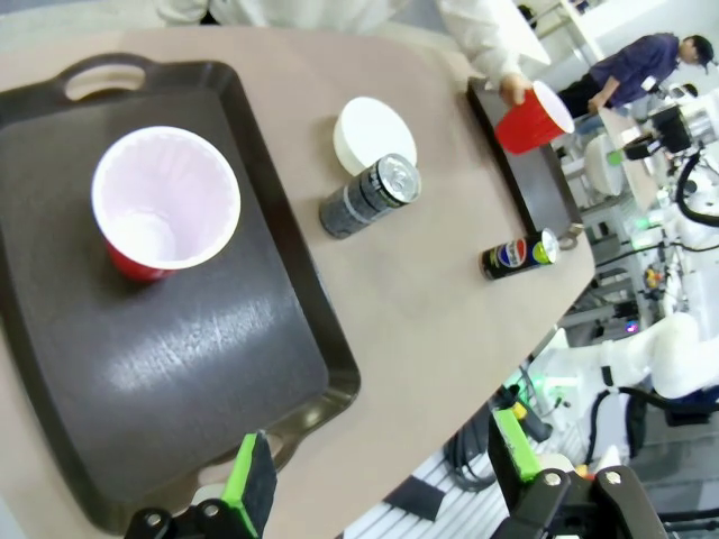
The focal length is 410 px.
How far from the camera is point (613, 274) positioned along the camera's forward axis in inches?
88.83

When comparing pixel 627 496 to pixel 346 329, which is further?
pixel 346 329

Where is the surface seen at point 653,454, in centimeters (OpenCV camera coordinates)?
(266.5, 161.7, 274.7)

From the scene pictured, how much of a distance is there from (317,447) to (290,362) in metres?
0.09

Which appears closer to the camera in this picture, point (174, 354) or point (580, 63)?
point (174, 354)

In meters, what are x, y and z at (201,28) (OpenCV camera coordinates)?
(-0.191, -0.300, 0.405)

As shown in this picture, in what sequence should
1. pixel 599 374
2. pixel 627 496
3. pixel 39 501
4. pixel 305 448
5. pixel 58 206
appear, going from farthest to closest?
pixel 599 374, pixel 305 448, pixel 58 206, pixel 39 501, pixel 627 496

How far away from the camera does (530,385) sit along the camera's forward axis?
862 millimetres

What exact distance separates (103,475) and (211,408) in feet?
0.37

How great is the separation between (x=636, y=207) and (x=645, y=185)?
0.527ft

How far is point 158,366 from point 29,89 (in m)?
0.28

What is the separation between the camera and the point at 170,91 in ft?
1.19

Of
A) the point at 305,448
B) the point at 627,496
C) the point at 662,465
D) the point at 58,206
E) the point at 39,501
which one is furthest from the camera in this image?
the point at 662,465

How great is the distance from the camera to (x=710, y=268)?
193.4 centimetres

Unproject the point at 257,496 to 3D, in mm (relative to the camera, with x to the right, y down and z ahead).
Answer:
(-28, 62, 100)

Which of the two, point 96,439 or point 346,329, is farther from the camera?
point 346,329

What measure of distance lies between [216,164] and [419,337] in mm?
328

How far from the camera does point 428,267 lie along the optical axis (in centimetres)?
53.7

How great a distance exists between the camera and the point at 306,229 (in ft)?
1.42

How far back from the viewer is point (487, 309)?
59.9cm

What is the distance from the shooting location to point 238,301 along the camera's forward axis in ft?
1.19

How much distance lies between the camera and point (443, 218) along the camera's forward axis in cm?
58.5

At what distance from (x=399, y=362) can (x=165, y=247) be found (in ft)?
0.93
